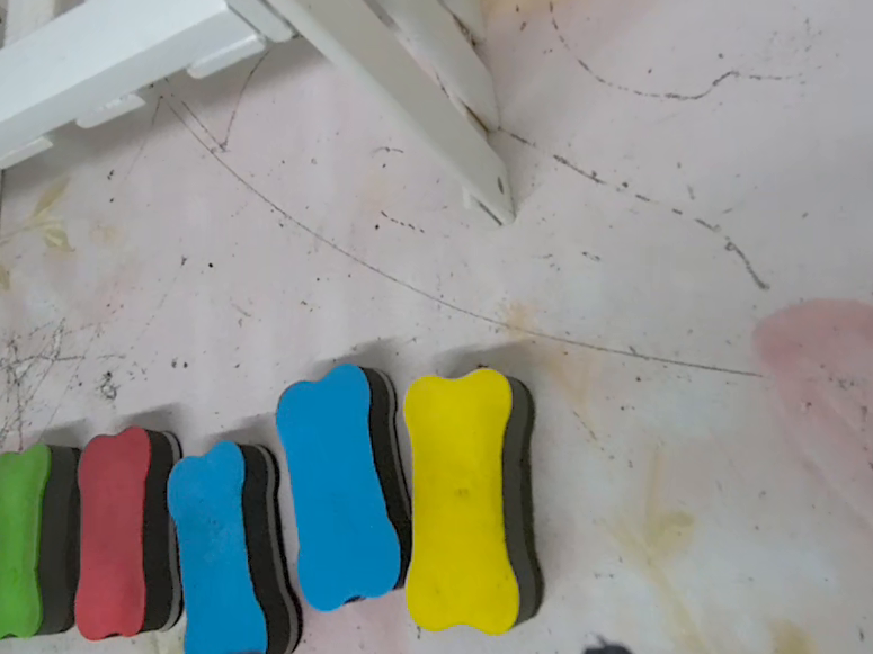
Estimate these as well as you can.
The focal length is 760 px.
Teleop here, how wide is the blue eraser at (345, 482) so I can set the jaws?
3.9 cm
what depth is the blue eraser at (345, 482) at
25.1 cm
